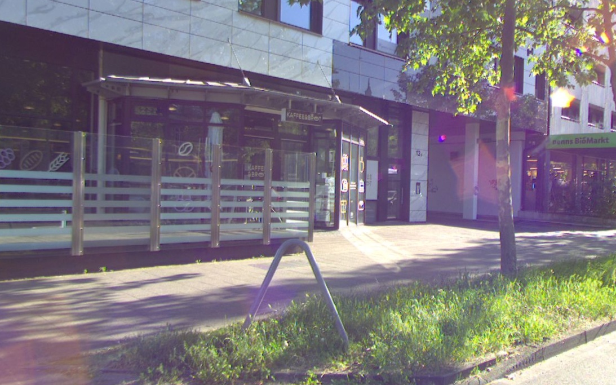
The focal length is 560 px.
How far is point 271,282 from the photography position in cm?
814

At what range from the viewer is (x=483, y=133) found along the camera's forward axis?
28622 mm

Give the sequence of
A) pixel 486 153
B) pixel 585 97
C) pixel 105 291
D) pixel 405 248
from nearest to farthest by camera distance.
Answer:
pixel 105 291
pixel 405 248
pixel 486 153
pixel 585 97

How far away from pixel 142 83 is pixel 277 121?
17.0ft

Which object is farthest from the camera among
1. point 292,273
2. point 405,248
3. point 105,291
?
point 405,248

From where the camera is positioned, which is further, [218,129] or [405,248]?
[218,129]

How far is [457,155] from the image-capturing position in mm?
29930

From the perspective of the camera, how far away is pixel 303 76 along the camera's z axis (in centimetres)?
1620

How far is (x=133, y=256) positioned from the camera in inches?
368

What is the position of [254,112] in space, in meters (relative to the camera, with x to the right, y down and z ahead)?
(-1.40, -2.04, 14.92)

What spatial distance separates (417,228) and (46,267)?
11714 mm

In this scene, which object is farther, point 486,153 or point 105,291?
point 486,153

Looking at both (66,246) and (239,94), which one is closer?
(66,246)

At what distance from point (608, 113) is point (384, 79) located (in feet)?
85.6

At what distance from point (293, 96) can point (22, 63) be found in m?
6.37

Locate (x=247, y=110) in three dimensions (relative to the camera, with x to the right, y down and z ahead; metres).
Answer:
(-1.57, -2.07, 14.81)

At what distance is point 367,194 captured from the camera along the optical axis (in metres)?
20.1

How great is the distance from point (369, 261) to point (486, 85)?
14.7 metres

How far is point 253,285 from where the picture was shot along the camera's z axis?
790 centimetres

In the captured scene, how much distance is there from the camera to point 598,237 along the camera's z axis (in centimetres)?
1687

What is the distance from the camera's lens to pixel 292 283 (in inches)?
321

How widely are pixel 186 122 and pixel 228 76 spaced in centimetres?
301

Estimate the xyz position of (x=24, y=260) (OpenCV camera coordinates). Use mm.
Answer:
(-4105, 949, 8331)
